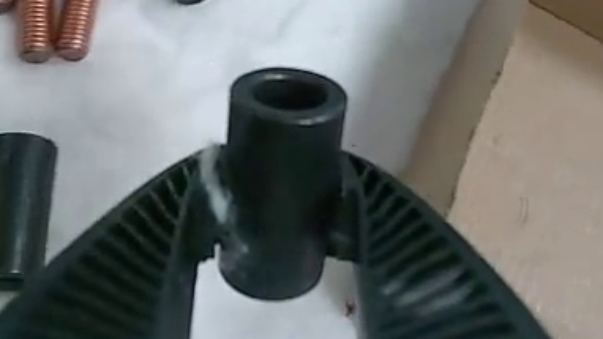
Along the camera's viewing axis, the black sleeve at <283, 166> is 11.8 cm out.
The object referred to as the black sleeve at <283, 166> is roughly 4.2 cm long.
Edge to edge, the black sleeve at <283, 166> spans 2.4 cm.
